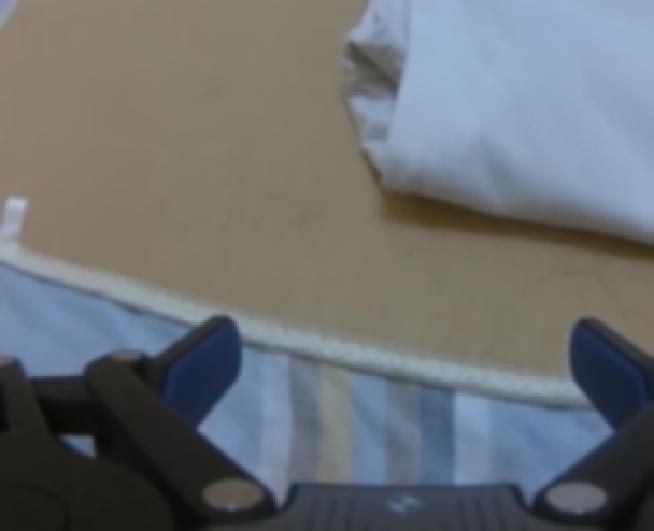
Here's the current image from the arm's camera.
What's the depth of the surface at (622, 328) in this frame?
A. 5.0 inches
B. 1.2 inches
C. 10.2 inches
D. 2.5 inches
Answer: C
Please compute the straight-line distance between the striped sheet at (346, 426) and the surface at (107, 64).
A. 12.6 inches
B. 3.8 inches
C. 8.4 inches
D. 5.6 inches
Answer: A
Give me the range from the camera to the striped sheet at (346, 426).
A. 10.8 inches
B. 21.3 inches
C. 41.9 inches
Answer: A
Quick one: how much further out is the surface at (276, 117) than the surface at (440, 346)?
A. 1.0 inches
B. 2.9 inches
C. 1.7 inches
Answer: B
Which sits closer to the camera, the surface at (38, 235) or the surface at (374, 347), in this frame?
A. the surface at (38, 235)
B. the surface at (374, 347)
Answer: B
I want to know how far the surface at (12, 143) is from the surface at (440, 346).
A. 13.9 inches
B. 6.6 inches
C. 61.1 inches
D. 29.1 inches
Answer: A
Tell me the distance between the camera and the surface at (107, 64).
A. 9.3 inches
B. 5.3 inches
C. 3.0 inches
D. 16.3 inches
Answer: D
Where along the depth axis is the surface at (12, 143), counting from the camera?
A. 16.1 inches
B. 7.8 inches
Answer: A
